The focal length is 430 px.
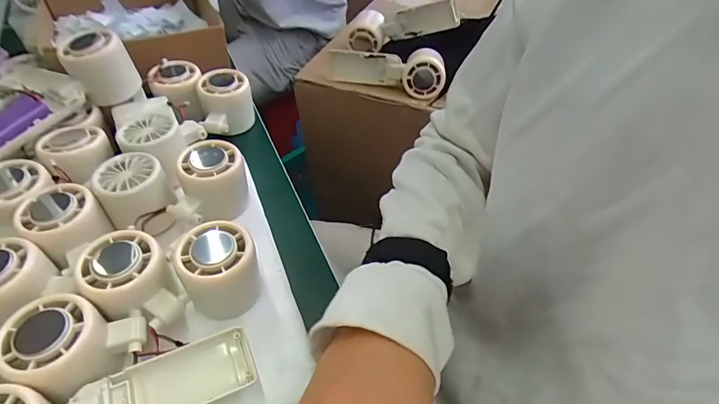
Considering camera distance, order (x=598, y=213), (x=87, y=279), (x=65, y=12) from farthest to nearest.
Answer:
1. (x=65, y=12)
2. (x=87, y=279)
3. (x=598, y=213)

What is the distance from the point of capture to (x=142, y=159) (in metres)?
0.36

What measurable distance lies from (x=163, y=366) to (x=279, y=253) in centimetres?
12.7

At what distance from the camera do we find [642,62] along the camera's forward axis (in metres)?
0.19

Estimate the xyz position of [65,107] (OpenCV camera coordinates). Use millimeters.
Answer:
(-266, -86, 386)

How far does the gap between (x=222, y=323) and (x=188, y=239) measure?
69 millimetres

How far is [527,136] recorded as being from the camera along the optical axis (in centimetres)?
25.7

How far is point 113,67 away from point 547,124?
394mm

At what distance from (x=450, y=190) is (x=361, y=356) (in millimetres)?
161

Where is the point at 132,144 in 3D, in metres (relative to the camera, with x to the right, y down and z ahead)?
(-0.199, -0.050, 0.374)

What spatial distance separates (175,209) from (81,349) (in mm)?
132

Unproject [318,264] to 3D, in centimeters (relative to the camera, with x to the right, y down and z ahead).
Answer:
(-3.5, 5.3, 36.1)

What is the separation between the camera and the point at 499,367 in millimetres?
338

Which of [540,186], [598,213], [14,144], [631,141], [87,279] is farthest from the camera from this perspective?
[14,144]

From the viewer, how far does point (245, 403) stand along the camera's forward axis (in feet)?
0.95

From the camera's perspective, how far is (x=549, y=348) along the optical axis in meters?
0.28

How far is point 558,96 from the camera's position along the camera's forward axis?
0.24 metres

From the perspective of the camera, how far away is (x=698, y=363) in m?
0.17

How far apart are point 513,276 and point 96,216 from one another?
317mm

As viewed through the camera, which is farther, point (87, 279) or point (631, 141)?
point (87, 279)

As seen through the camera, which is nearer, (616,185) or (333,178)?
(616,185)

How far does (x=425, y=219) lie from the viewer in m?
0.32

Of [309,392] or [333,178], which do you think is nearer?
[309,392]
